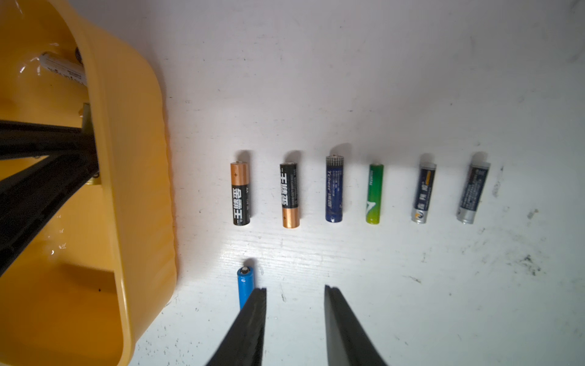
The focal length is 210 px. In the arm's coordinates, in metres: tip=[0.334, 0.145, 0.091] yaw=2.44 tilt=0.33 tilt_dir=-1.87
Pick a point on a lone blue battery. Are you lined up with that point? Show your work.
Lone blue battery: at (246, 284)
Going straight down, the gripper lands at: (305, 230)
Error right in the image ≈ -0.049 m
Error up in the image ≈ -0.044 m
Image right, in the arm's axes = (cos(yaw), sin(yaw)) = (cos(2.44), sin(2.44)) = (-0.764, 0.645)
Image up, in the arm's axes = (-sin(yaw), cos(yaw)) = (-0.645, -0.764)
Move = error right × image right + error up × image up = -0.049 × (-0.764, 0.645) + (-0.044) × (-0.645, -0.764) = (0.066, 0.002) m
New position = tip + move = (0.334, 0.145) + (0.066, 0.002) = (0.400, 0.147) m
Length of the move = √(0.066² + 0.002²) = 0.066 m
Lined up (within 0.02 m)? 0.066 ≥ 0.02, so no
